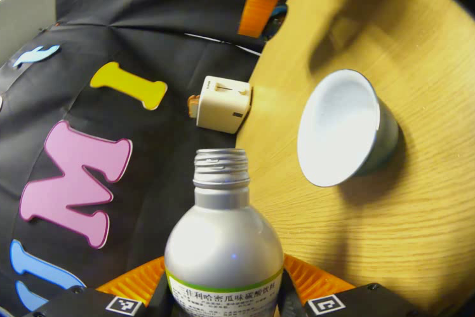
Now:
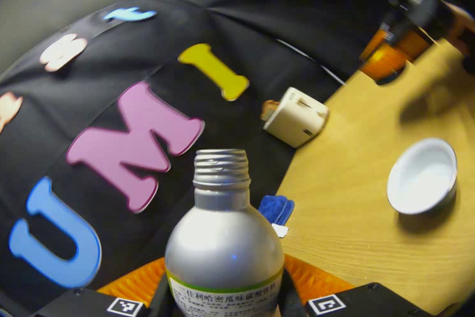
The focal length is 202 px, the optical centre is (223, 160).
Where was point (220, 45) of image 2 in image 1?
[129, 58]
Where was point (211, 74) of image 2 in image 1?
[127, 90]
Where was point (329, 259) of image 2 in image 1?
[287, 247]
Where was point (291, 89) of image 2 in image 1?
[207, 78]
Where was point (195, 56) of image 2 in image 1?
[106, 77]
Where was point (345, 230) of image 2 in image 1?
[292, 211]
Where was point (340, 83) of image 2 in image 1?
[257, 55]
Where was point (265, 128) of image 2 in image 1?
[197, 124]
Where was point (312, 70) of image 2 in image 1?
[229, 53]
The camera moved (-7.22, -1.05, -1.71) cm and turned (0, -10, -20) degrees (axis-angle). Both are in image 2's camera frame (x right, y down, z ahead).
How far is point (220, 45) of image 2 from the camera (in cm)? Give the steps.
Match in image 1: (129, 58)
Lens distortion: too large to triangulate
Depth by eye: about 68.1 cm
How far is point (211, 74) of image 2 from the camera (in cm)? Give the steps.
Match in image 1: (127, 90)
Lens distortion: too large to triangulate
Depth by eye: about 63.1 cm
